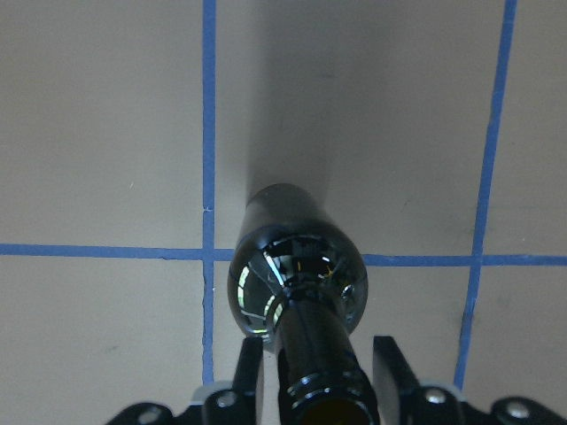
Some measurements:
The distance from the camera to point (42, 130) minus the distance to point (250, 278) comes out to 0.131 m.
Measured from the camera, point (336, 215) is 0.358 m away.
From the viewpoint of this photo, point (225, 212) is 0.352 m away.
The scene depth at point (82, 211) is 0.345 m.
Seen from the camera, point (448, 256) lies at a depth of 0.372 m.
The range from the camera to point (464, 115) is 0.346 m.
